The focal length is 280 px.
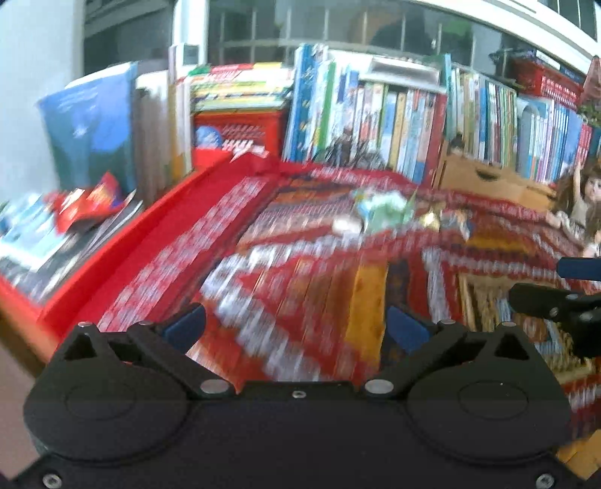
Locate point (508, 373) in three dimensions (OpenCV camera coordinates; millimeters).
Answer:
(57, 37, 53)

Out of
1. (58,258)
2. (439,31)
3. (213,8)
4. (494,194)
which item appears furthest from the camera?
(213,8)

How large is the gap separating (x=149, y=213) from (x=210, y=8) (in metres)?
0.784

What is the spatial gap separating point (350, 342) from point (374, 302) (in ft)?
0.203

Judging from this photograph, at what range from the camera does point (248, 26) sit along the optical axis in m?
0.735

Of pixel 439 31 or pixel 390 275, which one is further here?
pixel 439 31

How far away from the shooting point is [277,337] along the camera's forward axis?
0.254m

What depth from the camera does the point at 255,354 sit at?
0.236m

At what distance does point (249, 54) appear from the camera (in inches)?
31.23

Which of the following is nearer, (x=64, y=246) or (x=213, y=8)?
(x=64, y=246)

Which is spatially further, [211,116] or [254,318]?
[211,116]

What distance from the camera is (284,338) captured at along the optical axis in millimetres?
253

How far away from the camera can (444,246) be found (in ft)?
1.301

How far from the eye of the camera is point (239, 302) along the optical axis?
0.943ft

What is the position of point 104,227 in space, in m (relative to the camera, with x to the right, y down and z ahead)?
(-0.255, -0.012, 0.304)

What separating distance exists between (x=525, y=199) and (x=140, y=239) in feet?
2.694

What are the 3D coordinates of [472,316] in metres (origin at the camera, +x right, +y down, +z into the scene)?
(0.207, 0.095, 0.277)

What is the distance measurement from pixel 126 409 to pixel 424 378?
7.2 centimetres

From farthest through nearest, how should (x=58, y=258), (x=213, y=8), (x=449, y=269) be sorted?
(x=213, y=8), (x=449, y=269), (x=58, y=258)

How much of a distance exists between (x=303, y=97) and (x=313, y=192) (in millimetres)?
221

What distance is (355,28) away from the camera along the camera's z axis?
67.7 cm

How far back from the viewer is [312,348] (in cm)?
24.6

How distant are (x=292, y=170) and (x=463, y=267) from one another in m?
0.386
